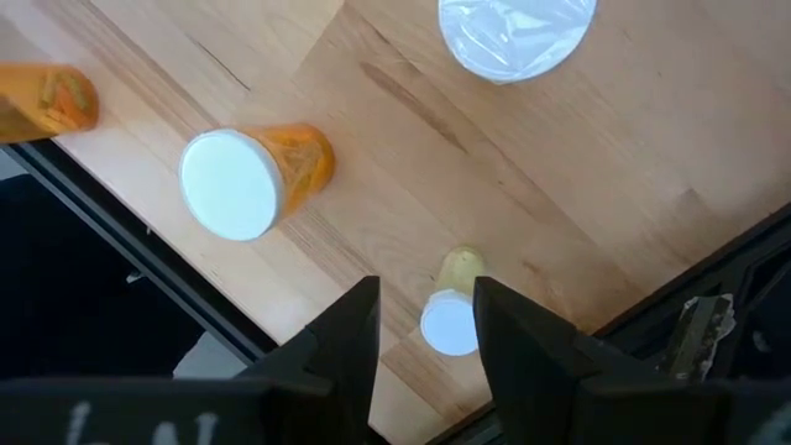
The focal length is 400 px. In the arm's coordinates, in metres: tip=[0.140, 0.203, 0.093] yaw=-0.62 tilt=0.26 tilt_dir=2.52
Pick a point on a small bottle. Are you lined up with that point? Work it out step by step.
Small bottle: at (446, 320)
Spot straight below the gripper: (467, 192)
Gap right in the picture ≈ 0.000 m
Gap up in the picture ≈ -0.034 m
Picture right, in the arm's axes = (cos(yaw), sin(yaw)) = (cos(-0.62), sin(-0.62)) = (0.814, -0.581)
Picture up, in the arm's axes = (-sin(yaw), cos(yaw)) = (0.581, 0.814)
Move = gap right × picture right + gap up × picture up = 0.000 × (0.814, -0.581) + (-0.034) × (0.581, 0.814) = (-0.020, -0.028) m
New position = tip + move = (0.140, 0.203) + (-0.020, -0.028) = (0.120, 0.175) m
Distance to move = √((-0.020)² + (-0.028)²) = 0.034 m
Lined up (within 0.02 m)? 0.034 ≥ 0.02, so no
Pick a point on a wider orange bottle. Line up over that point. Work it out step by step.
Wider orange bottle: at (47, 93)
Spot straight below the gripper: (467, 192)
Gap right in the picture ≈ -0.218 m
Gap up in the picture ≈ 0.047 m
Picture right, in the arm's axes = (cos(yaw), sin(yaw)) = (cos(-0.62), sin(-0.62)) = (0.814, -0.581)
Picture up, in the arm's axes = (-sin(yaw), cos(yaw)) = (0.581, 0.814)
Move = gap right × picture right + gap up × picture up = -0.218 × (0.814, -0.581) + 0.047 × (0.581, 0.814) = (-0.150, 0.165) m
New position = tip + move = (0.140, 0.203) + (-0.150, 0.165) = (-0.010, 0.368) m
Distance to move = √((-0.150)² + 0.165²) = 0.223 m
Already lined up (within 0.02 m)? 0.223 ≥ 0.02, so no
